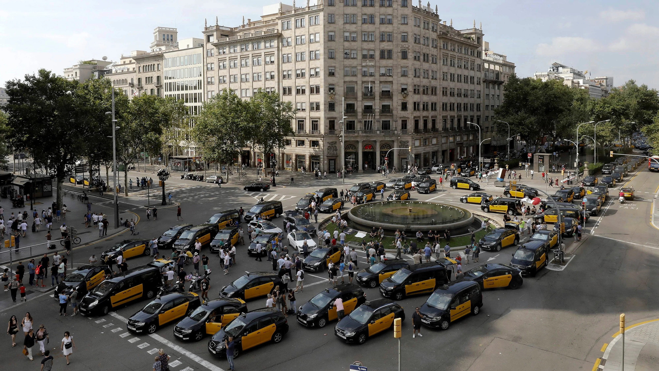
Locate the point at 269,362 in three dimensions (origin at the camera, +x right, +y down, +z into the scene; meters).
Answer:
(-2.33, 6.91, 18.00)

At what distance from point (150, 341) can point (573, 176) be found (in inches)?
2713

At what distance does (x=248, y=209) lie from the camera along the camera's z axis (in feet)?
162

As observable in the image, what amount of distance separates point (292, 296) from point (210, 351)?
518cm

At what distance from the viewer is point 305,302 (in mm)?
23891

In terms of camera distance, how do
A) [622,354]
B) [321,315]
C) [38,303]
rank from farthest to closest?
[38,303] > [321,315] > [622,354]

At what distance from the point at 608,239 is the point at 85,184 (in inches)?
2687

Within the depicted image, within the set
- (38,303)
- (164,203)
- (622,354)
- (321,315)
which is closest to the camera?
(622,354)

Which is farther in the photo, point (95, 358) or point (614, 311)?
point (614, 311)

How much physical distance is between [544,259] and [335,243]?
46.3ft

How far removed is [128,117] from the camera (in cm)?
6197

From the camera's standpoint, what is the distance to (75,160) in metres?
48.2

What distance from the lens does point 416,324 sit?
19844mm

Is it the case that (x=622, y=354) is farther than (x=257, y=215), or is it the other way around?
(x=257, y=215)

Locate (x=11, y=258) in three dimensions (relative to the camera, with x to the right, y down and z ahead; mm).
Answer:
(-21497, 4904, 31219)

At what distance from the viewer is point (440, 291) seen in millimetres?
21906

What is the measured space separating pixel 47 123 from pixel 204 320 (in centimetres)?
3542

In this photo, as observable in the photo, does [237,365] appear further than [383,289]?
No

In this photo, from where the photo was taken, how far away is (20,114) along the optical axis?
1729 inches

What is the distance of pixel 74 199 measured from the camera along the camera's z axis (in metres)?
59.6

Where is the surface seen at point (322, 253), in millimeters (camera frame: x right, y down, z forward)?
(-458, 4425, 30156)

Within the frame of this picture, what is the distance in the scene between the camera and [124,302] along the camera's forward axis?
23.9 meters

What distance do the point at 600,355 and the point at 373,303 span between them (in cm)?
930
